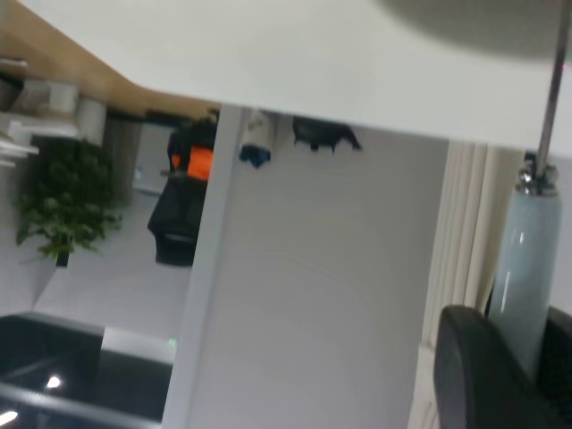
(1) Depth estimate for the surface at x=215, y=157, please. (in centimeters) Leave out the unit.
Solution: 133.7
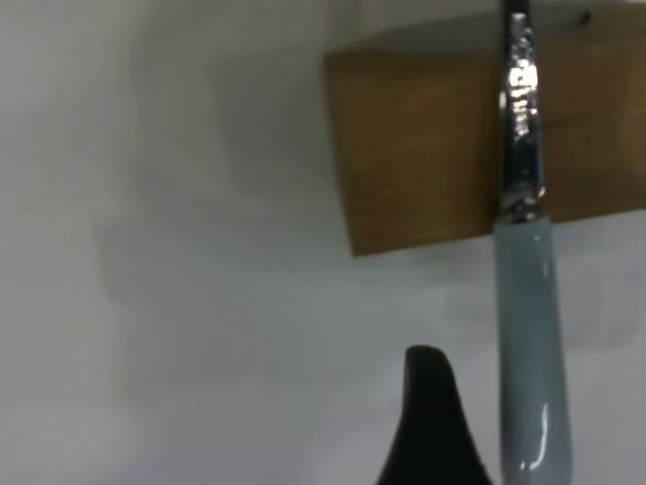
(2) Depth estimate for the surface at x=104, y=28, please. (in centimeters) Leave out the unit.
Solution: 13.1
